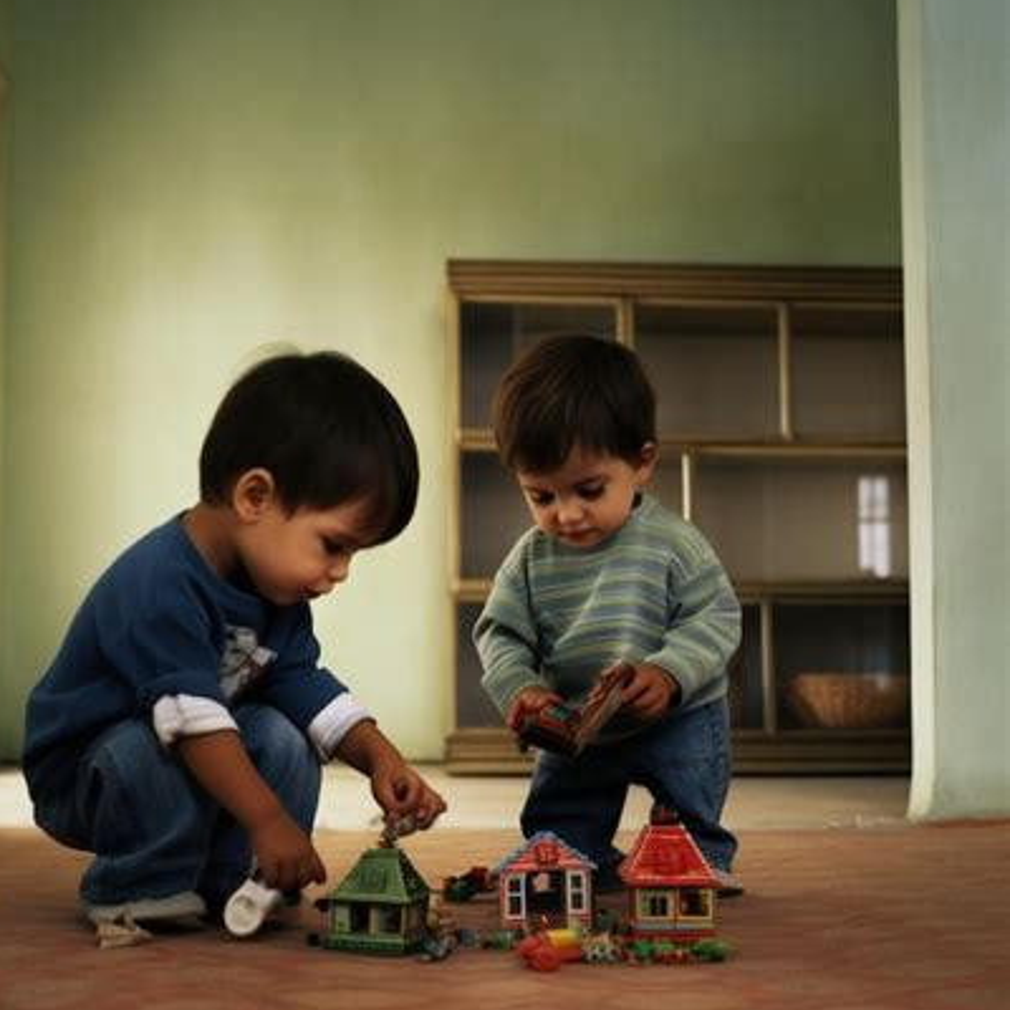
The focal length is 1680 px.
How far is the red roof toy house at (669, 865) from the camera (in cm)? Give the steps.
Endpoints: (664, 810), (664, 938)
Real size ≈ 12.1 cm
Size in pixels = 938 - 810 = 128 px
Distance = focal length × real size / size in pixels = 1680 × 12.1 / 128 = 158.8 cm
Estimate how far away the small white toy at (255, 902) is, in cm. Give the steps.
Endpoints: (265, 882), (230, 935)
Real size ≈ 6.2 cm
Size in pixels = √((265 - 230)² + (935 - 882)²) = 64 px
Distance = focal length × real size / size in pixels = 1680 × 6.2 / 64 = 162.8 cm
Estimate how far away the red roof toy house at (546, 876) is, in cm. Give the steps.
Endpoints: (546, 833), (546, 922)
Real size ≈ 9.0 cm
Size in pixels = 922 - 833 = 89 px
Distance = focal length × real size / size in pixels = 1680 × 9.0 / 89 = 169.9 cm
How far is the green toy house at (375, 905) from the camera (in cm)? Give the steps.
Endpoints: (382, 843), (382, 954)
Real size ≈ 10.6 cm
Size in pixels = 954 - 843 = 111 px
Distance = focal length × real size / size in pixels = 1680 × 10.6 / 111 = 160.4 cm
